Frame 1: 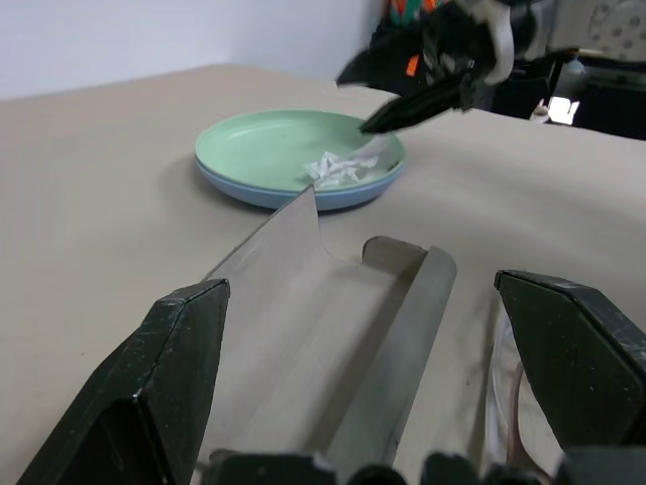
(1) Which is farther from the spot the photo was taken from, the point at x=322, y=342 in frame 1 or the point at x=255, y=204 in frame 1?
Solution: the point at x=255, y=204 in frame 1
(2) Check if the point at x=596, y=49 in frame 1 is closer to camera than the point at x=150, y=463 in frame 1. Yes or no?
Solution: no
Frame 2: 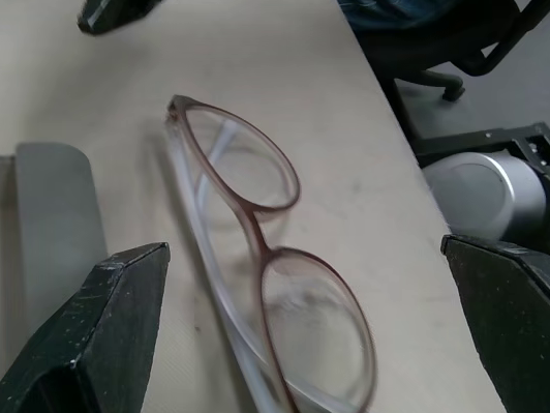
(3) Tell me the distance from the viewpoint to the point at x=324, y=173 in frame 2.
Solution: 15.9 cm
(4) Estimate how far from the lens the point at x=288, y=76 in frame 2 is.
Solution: 18.6 cm
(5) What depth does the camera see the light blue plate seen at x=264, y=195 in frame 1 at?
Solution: 27.0 cm
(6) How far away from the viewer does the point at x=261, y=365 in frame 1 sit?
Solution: 16.9 cm
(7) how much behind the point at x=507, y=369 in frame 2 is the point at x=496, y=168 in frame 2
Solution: 26.6 cm
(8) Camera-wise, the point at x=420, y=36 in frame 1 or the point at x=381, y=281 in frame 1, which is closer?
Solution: the point at x=381, y=281 in frame 1
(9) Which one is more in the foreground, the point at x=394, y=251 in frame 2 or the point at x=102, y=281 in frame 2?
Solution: the point at x=102, y=281 in frame 2
